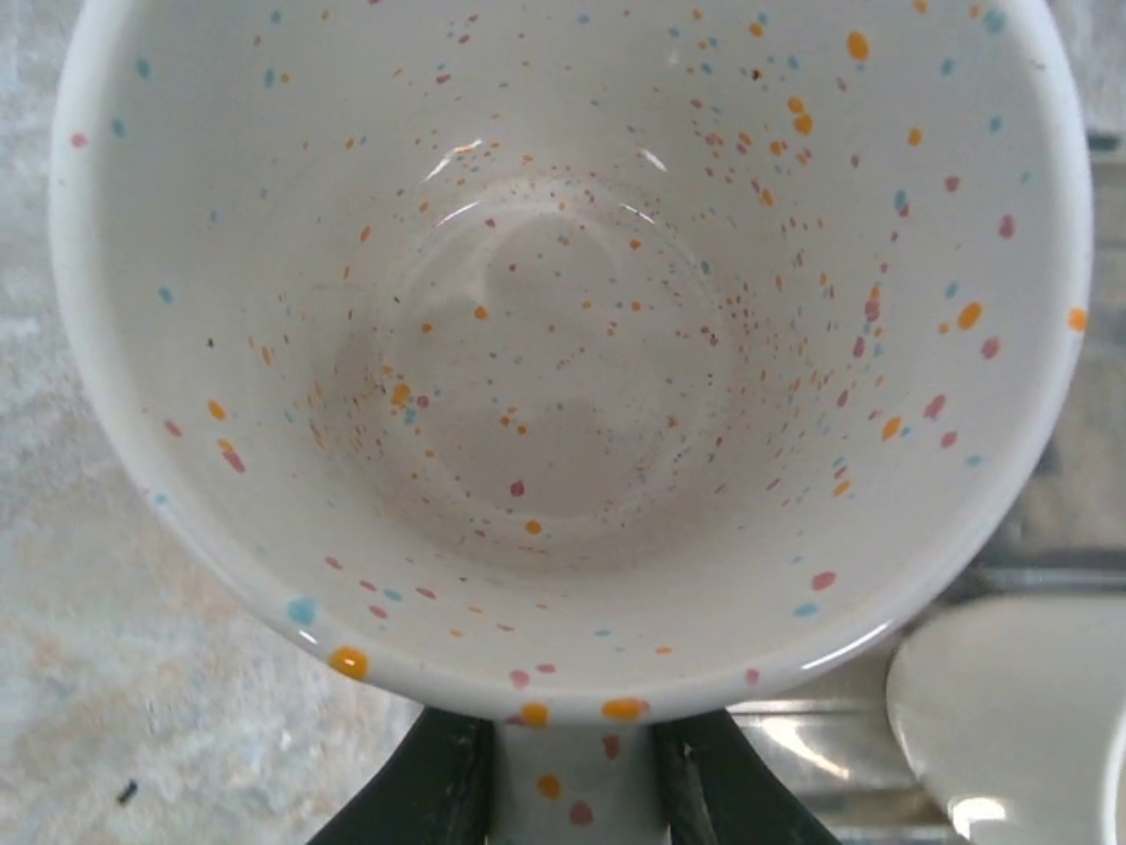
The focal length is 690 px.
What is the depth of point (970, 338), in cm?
6.8
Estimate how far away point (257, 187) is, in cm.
8.2
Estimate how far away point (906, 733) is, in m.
0.212
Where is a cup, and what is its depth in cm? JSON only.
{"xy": [584, 361], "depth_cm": 14.5}
